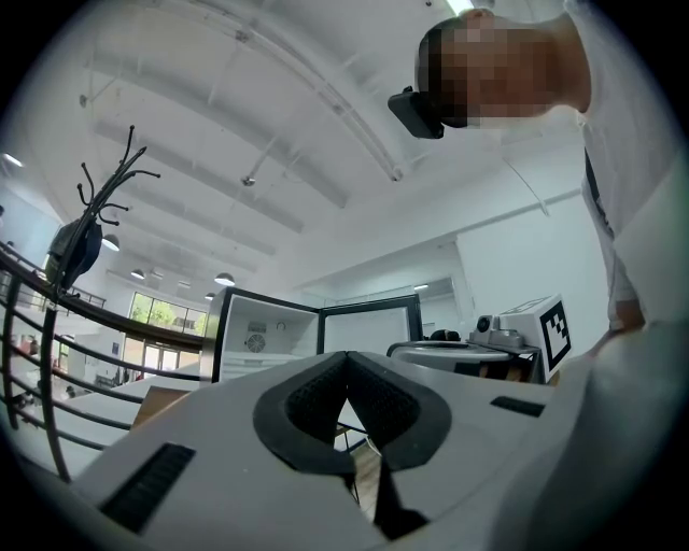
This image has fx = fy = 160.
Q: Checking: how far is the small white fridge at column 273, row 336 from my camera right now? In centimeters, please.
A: about 86.5 centimeters
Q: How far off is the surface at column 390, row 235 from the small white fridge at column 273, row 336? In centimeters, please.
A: about 271.9 centimeters
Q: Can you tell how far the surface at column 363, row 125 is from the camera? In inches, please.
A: about 82.3 inches
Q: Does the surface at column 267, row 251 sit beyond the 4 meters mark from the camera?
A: yes
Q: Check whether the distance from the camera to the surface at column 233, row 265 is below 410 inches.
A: yes
